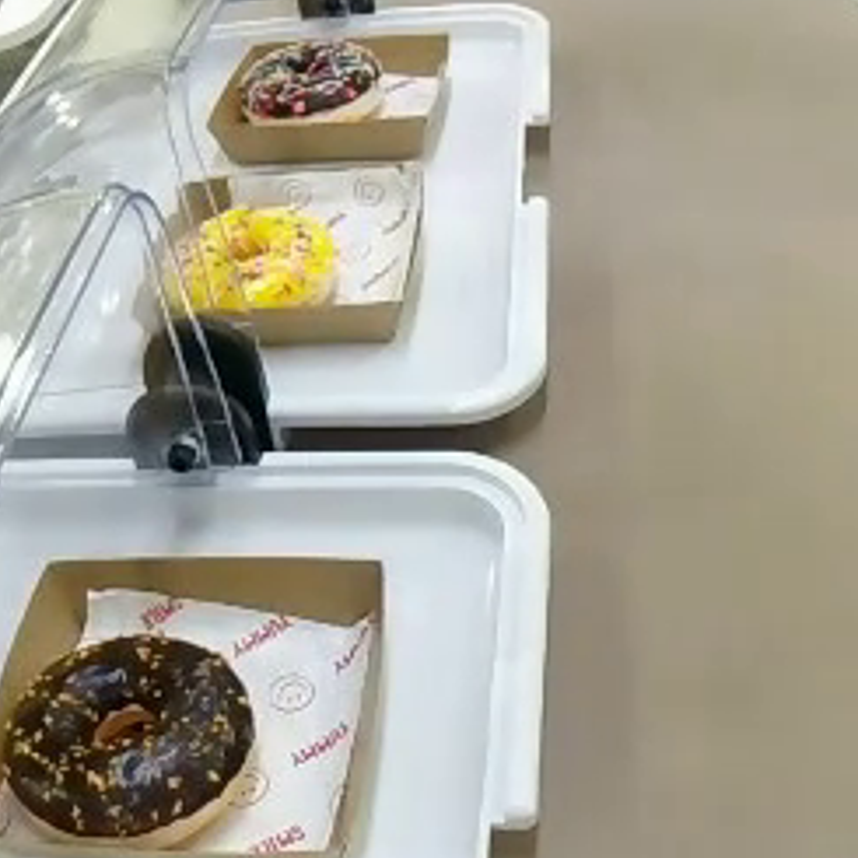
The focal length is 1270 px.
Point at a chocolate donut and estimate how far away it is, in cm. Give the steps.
Position in the image: (131, 737)
Edges: (7, 726), (250, 750)
Size in the image = √((250 - 7)² + (750 - 726)²) = 244 px
Real size ≈ 9.1 cm
Depth = focal length · real size / size in the image = 1270 · 9.1 / 244 = 47.4 cm
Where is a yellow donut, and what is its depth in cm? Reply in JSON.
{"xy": [253, 257], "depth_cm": 65.5}
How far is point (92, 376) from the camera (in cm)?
63.2
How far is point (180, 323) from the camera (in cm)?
53.6
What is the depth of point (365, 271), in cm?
67.0
